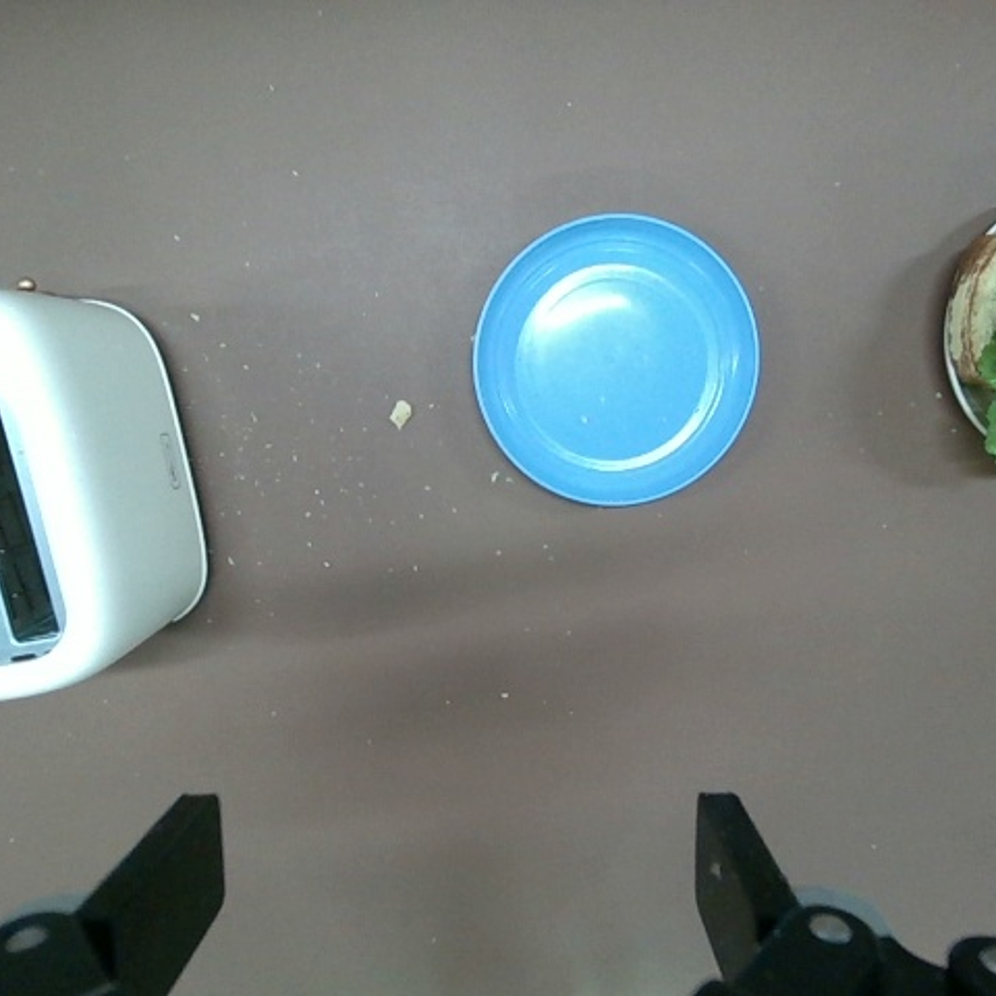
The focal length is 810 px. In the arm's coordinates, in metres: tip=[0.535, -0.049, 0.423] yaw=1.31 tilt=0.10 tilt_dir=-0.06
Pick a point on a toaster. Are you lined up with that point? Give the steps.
Toaster: at (23, 523)
Going straight down, the gripper lands at: (486, 482)
Offset right in the image: about -0.251 m
Offset up in the image: about 0.005 m, ignoring height (the point only appears below the landing spot because of the viewpoint)
Image right, in the arm's axes = (cos(yaw), sin(yaw)) = (cos(1.31), sin(1.31)) = (0.258, 0.966)
Image up, in the arm's axes = (-sin(yaw), cos(yaw)) = (-0.966, 0.258)
Move = offset right * image right + offset up * image up = -0.251 * (0.258, 0.966) + 0.005 * (-0.966, 0.258) = (-0.070, -0.241) m
Target = tip + move = (0.535, -0.049) + (-0.070, -0.241) = (0.465, -0.290) m
Length of the move = sqrt((-0.070)^2 + (-0.241)^2) = 0.251 m
Lined up (within 0.02 m)? 0.251 >= 0.02, so no
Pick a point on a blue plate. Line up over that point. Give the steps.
Blue plate: at (615, 343)
Going straight down, the gripper lands at: (486, 482)
Offset right in the image: about 0.093 m
Offset up in the image: about 0.098 m
Image right, in the arm's axes = (cos(yaw), sin(yaw)) = (cos(1.31), sin(1.31)) = (0.258, 0.966)
Image up, in the arm's axes = (-sin(yaw), cos(yaw)) = (-0.966, 0.258)
Move = offset right * image right + offset up * image up = 0.093 * (0.258, 0.966) + 0.098 * (-0.966, 0.258) = (-0.071, 0.115) m
Target = tip + move = (0.535, -0.049) + (-0.071, 0.115) = (0.464, 0.066) m
Length of the move = sqrt((-0.071)^2 + 0.115^2) = 0.135 m
Already lined up (within 0.02 m)? 0.135 >= 0.02, so no
